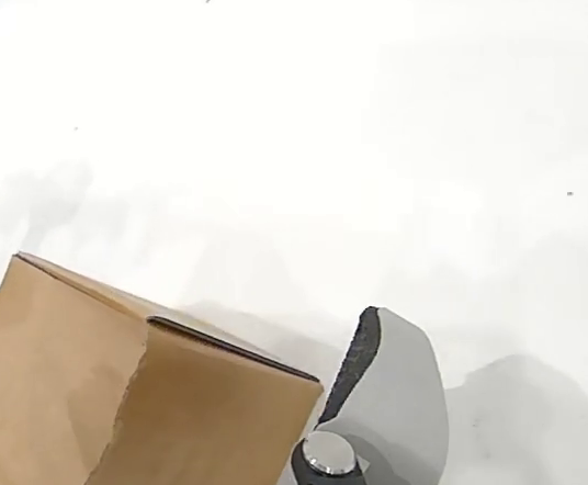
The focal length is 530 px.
(1) In terms of distance from the camera, by what margin does the spot at (139, 282) exceed the spot at (545, 189) in millimetres? A rough figure will do.
Solution: That's about 81 millimetres.
(2) In terms of distance from the camera, by what margin does the spot at (447, 64) exceed the carton at (124, 461) in millimetres? A rough figure will do.
Solution: That's about 75 millimetres.
(3) In terms of distance from the camera, by what margin does the spot at (178, 79) exceed the spot at (306, 364) in millimetres? A rough figure will do.
Solution: That's about 92 millimetres.
(4) The spot at (69, 113): how much farther than the spot at (384, 347) in millimetres? A rough figure will do.
Solution: The spot at (69, 113) is 234 millimetres farther back.
(5) Distance from the carton at (124, 461) to the spot at (545, 189) in millimetres? A rough figure will do.
Solution: approx 132 millimetres
(6) Estimate how far the spot at (139, 282) lies from the spot at (384, 347) in the physical scene. [millimetres] A rough figure will do.
Solution: That's roughly 172 millimetres.
